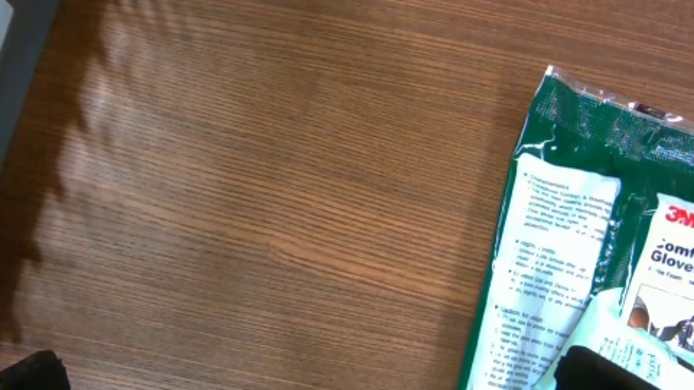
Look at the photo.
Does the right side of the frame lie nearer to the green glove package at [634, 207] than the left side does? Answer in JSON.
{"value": "yes"}
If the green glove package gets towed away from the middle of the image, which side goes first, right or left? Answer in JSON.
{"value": "right"}
